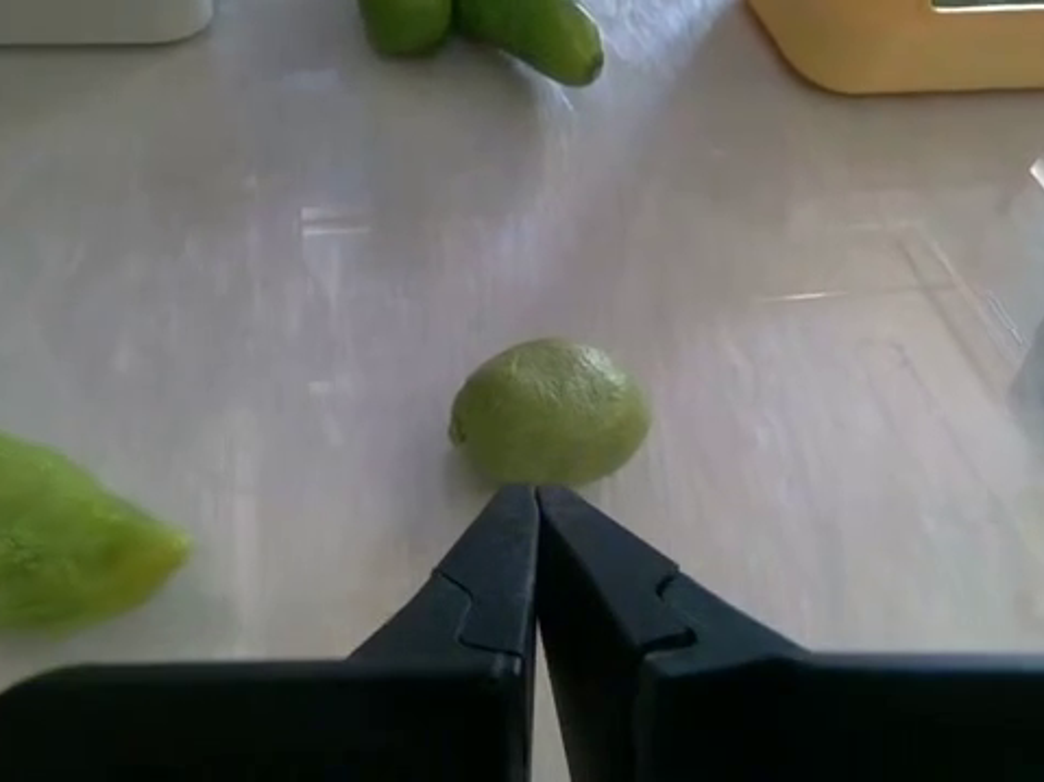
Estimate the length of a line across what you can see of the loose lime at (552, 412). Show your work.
Physical size ≈ 6.0 cm
Endpoints: (452, 409), (650, 415)
Size in the image = √((650 - 452)² + (415 - 409)²) = 198 px
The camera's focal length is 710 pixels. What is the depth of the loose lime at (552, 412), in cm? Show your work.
Depth = focal length · physical size / size in the image = 710 · 6.0 / 198 = 21.5 cm
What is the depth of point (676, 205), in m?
0.303
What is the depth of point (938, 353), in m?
0.272
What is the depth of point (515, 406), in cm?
19.7
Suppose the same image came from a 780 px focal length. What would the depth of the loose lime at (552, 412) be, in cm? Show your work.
Depth = focal length · physical size / size in the image = 780 · 6.0 / 198 = 23.6 cm
